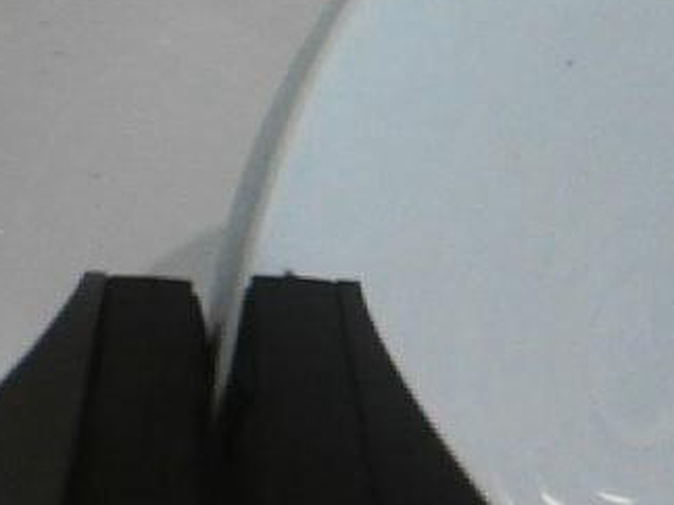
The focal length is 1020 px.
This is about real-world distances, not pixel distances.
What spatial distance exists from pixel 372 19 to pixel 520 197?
1.42 inches

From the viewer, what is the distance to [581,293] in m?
0.163

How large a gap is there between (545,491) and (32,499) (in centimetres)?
10.4

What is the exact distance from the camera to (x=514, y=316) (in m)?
0.157

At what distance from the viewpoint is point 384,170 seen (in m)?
0.141

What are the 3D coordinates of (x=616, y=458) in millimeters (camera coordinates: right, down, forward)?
(43, 31, 172)

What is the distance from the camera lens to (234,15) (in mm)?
257

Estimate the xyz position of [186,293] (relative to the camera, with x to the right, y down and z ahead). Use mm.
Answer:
(-16, 5, 112)

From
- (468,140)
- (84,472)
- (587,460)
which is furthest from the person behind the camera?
(587,460)

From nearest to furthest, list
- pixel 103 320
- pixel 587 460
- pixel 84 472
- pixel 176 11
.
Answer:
pixel 84 472 < pixel 103 320 < pixel 587 460 < pixel 176 11

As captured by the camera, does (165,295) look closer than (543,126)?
Yes

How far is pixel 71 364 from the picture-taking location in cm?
9.6

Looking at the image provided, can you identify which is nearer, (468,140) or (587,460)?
(468,140)

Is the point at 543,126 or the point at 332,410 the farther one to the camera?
the point at 543,126

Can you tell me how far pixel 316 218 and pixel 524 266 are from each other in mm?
36

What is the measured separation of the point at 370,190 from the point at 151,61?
12.3 cm

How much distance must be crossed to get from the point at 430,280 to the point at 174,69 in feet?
0.409

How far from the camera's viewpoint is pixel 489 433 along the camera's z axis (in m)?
0.157

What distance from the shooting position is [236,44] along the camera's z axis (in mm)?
258

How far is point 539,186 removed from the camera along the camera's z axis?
0.156 meters

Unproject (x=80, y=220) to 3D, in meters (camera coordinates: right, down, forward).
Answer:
(-0.061, -0.007, 0.241)

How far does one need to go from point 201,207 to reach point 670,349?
4.82 inches

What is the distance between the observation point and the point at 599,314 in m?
0.165
